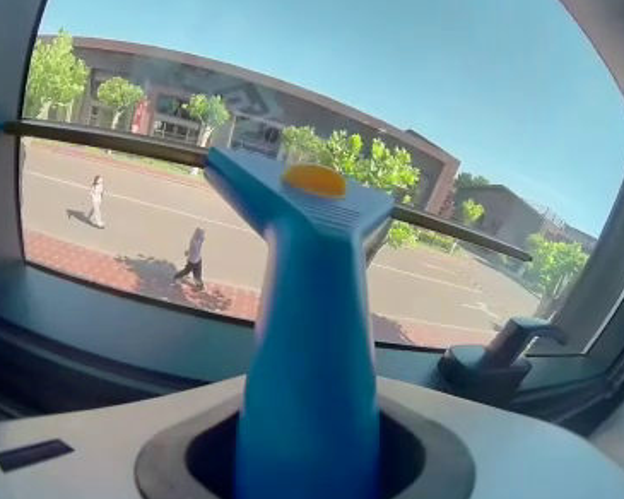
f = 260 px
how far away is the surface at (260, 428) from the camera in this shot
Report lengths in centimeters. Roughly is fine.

6

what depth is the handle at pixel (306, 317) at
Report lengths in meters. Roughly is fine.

0.07

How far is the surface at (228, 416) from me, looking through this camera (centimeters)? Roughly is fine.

7

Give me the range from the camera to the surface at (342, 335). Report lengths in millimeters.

73

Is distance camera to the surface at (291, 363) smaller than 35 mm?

no

